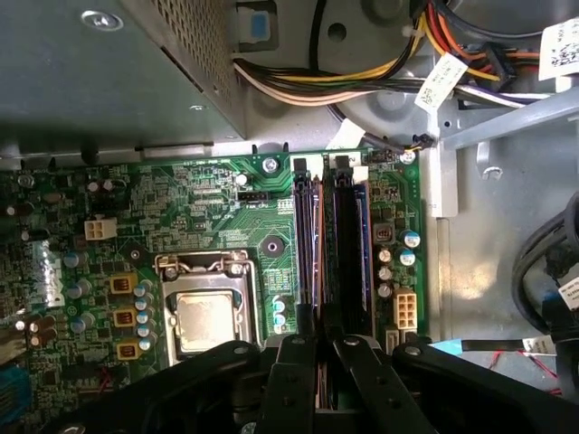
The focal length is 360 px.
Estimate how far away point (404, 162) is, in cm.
18.8
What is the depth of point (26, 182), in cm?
19.1
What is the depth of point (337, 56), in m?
0.19
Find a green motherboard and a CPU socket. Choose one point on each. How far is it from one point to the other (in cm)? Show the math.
Green motherboard: pixel (99, 240), depth: about 19.4 cm
CPU socket: pixel (210, 289), depth: about 19.0 cm
Gap across the image: about 6.7 cm
Depth gap = 19.4 - 19.0 = 0.4 cm
Total distance = sqrt(gap across the image^2 + depth gap^2) = sqrt(6.7^2 + 0.4^2) = 6.7 cm
